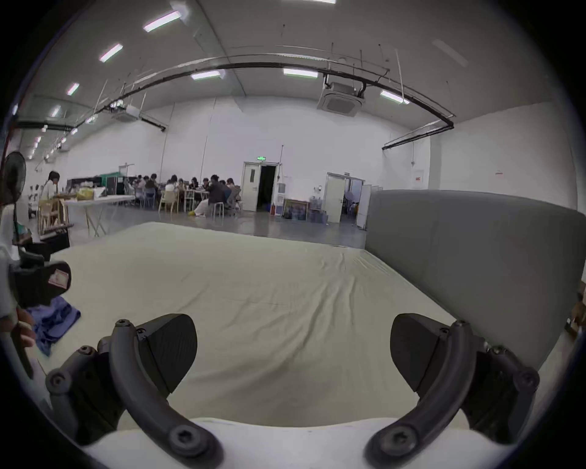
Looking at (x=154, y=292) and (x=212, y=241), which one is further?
(x=212, y=241)

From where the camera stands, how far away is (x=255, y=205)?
23.896 ft

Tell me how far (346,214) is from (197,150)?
7.716m

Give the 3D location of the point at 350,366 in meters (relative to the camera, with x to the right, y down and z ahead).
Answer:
(0.131, 0.300, 0.310)

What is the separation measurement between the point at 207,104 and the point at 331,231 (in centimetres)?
802.3

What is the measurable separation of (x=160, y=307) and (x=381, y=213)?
1.360 meters

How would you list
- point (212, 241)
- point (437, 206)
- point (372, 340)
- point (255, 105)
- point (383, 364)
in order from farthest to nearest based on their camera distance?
point (255, 105) → point (212, 241) → point (437, 206) → point (372, 340) → point (383, 364)

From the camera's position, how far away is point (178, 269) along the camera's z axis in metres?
0.615

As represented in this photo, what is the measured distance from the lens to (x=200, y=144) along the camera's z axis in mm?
6509

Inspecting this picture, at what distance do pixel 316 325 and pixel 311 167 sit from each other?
7.289 m

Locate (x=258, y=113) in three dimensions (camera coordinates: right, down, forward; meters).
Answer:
(-1.485, -5.334, 6.347)

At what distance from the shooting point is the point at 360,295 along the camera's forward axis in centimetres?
64.0

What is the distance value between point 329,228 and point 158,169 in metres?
8.518

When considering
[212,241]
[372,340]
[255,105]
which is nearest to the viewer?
[372,340]

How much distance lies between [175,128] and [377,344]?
9974 mm

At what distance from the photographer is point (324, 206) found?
7366mm

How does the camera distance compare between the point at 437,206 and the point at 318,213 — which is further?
the point at 318,213

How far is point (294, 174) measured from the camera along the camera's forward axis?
7.043 m

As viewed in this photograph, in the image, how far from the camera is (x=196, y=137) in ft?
21.016

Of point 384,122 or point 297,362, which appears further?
point 384,122

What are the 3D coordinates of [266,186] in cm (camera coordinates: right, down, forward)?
(-117.0, -215.6, 742.9)

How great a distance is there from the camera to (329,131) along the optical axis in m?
6.640

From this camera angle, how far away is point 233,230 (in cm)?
368.5
